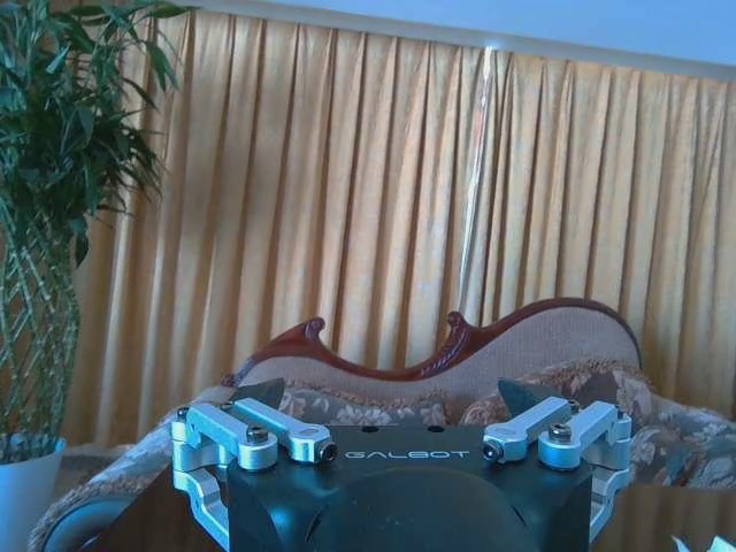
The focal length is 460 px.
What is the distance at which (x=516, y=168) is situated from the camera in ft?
8.001

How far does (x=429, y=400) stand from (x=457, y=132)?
144.7 cm

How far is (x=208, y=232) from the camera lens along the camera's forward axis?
7.645 ft

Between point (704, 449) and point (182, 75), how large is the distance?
2634mm

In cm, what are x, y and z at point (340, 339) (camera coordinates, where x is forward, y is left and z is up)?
(237.3, 15.0, -30.4)

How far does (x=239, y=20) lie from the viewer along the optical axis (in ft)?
7.595

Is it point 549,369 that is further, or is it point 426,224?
point 426,224

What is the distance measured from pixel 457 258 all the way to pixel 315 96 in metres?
1.122

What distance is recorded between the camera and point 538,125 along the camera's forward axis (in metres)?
2.451

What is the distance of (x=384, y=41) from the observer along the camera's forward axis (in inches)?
93.07

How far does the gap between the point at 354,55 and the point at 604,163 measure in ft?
4.834

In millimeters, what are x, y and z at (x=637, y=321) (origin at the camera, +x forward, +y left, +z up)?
(2469, -1471, -218)

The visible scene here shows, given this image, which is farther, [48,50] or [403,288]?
[403,288]

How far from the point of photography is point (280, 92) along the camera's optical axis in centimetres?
233.7

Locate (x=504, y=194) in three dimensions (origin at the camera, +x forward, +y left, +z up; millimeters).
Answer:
(2434, -724, 468)

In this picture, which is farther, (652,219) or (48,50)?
(652,219)

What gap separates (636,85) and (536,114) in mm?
597

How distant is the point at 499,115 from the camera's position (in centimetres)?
242.0

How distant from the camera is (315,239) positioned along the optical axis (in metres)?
2.357

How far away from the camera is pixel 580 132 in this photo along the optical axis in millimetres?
2469

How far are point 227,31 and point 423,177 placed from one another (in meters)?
1.260
